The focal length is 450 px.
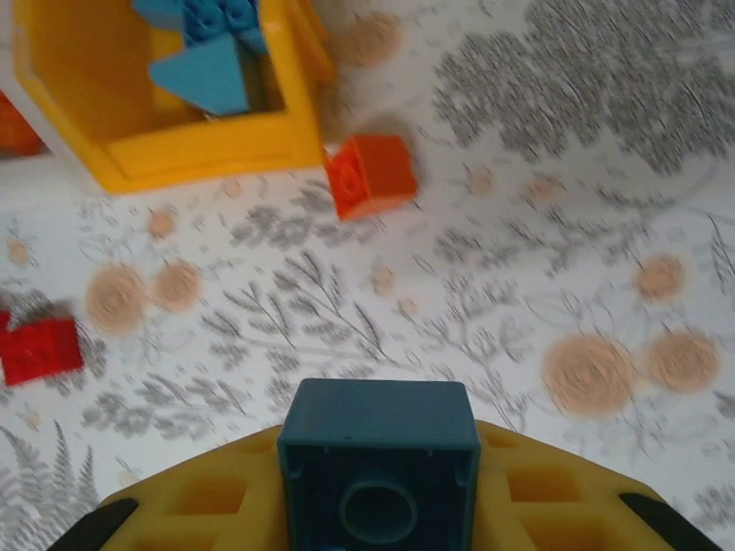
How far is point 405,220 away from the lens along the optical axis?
0.754ft

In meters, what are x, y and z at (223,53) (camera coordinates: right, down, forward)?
(-0.072, -0.108, 0.217)

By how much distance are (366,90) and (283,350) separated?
146 millimetres

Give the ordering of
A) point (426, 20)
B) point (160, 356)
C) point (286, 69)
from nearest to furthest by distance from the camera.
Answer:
1. point (286, 69)
2. point (426, 20)
3. point (160, 356)

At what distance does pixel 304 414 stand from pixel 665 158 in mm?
215

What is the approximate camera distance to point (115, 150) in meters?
0.21

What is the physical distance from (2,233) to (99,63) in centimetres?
14.3

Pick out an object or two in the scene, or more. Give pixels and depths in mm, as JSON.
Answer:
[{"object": "single orange brick", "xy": [370, 176], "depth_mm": 204}, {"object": "blue brick", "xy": [379, 476], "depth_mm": 65}]

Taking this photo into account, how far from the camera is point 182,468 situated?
71 millimetres

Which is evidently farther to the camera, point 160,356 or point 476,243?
point 160,356

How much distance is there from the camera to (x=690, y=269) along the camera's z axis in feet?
0.66

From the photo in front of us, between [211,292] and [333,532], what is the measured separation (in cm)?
20.1

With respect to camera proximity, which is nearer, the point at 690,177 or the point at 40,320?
the point at 690,177

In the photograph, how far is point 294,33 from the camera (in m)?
0.17

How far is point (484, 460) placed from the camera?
0.07 meters

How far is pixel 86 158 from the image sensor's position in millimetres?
212

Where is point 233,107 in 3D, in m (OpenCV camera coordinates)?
(-0.066, -0.081, 0.215)

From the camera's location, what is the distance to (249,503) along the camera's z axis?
62 mm
